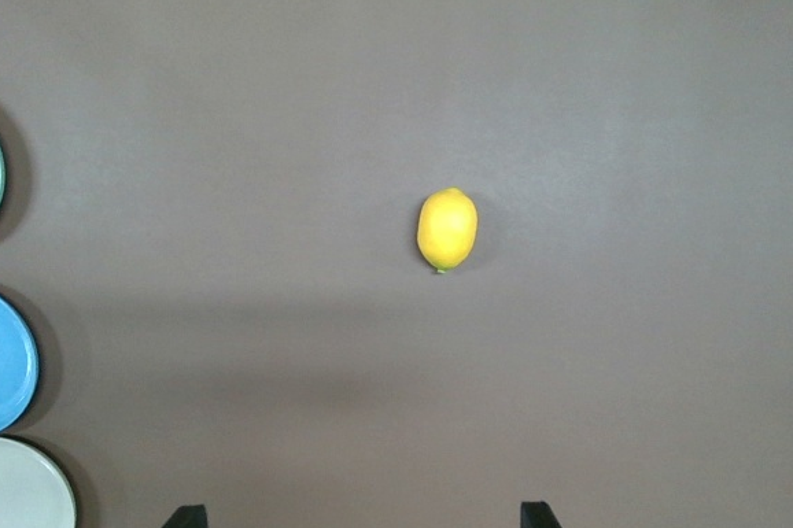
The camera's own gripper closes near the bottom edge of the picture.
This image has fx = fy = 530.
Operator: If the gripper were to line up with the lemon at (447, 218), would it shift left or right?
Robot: From what I can see, right.
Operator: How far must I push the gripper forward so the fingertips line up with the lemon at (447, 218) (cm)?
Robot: Estimated 40.3 cm.
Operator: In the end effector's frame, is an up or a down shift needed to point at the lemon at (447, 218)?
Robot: Shift up.
